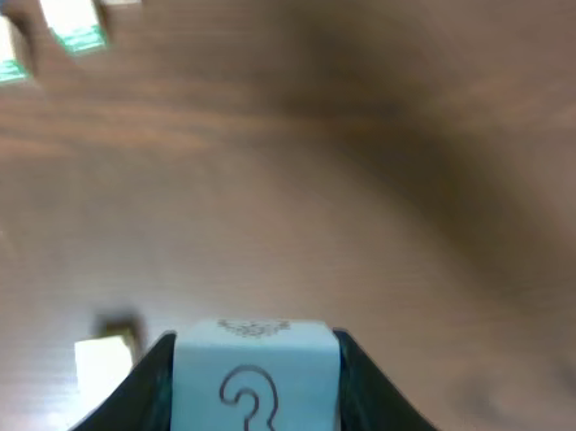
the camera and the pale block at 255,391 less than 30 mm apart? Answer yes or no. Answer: no
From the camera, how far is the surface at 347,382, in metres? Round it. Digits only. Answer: 0.08
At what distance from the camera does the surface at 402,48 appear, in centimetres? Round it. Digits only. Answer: 34
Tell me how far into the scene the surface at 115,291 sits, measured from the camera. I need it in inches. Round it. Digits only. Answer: 11
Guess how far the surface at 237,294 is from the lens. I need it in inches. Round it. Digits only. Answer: 12
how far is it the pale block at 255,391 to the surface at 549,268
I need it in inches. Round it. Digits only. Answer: 13
